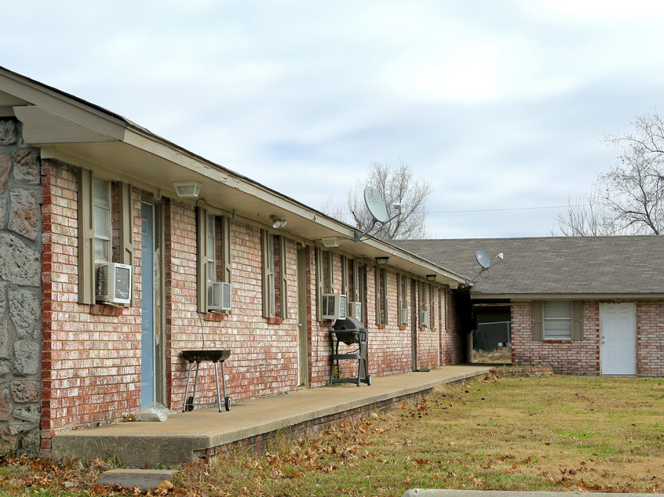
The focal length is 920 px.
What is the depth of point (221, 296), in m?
10.922
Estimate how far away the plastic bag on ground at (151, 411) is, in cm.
889.1
